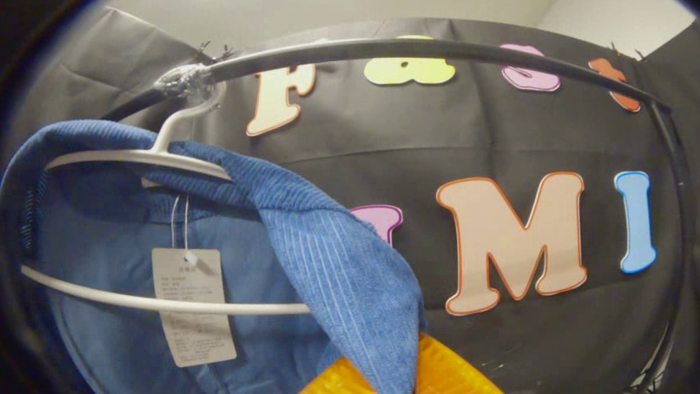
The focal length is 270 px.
Q1. How distant is point 361,47 from point 339,178? I need it in inches.
A1. Around 17.3 inches, point to point.

Q2. Tell me which of point 522,199 and point 361,47 is more distant from the lens.
A2. My answer is point 522,199.

Q3. Give me the range from the camera to point 347,66. I need it in inches.
A3. Close to 27.6 inches.

Q4. Taking depth into account, what's the distance between point 331,58 and point 521,73? I need it in inches.
A4. Just about 29.2 inches.

Q5. does point 521,73 sit further than 42 inches away from the lens
A5. No.

